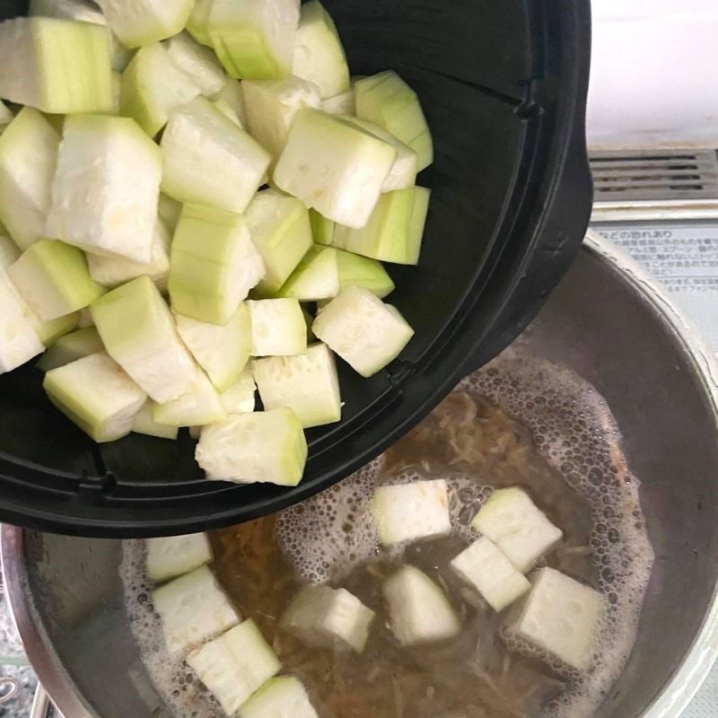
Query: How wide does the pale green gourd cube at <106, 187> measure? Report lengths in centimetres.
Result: About 2.9 centimetres across.
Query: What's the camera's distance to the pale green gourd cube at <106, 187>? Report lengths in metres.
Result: It's 0.296 metres away.
